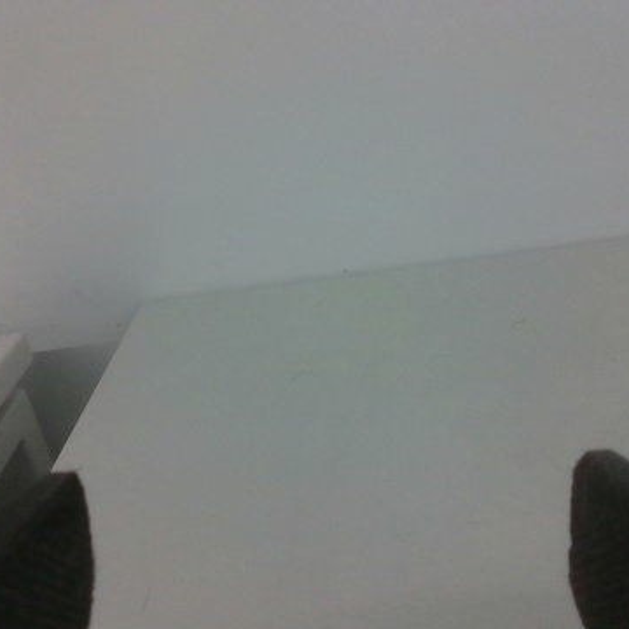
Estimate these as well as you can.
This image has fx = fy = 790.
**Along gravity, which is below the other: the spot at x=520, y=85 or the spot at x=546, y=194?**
The spot at x=546, y=194.

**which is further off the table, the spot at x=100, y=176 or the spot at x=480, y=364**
The spot at x=100, y=176.

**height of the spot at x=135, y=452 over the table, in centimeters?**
Approximately 0.0 centimeters.

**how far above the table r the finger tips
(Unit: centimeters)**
Approximately 17.5 centimeters.

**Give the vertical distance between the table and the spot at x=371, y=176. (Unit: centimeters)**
Approximately 8.4 centimeters.

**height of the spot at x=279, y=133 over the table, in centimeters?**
Approximately 12.9 centimeters.

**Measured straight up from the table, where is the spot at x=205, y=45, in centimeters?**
Approximately 20.0 centimeters.

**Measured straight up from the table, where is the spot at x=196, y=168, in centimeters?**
Approximately 11.2 centimeters.

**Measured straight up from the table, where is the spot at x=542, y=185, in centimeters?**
Approximately 5.5 centimeters.

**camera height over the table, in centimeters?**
Approximately 25.1 centimeters.

